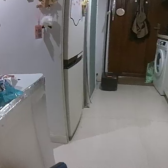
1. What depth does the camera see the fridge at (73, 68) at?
1.504 m
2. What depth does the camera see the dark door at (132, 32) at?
3.123 m
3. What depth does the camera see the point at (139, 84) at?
3.030 m
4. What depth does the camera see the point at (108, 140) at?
1.530 m
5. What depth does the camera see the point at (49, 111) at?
1.450 m
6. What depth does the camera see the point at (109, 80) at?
2.716 m
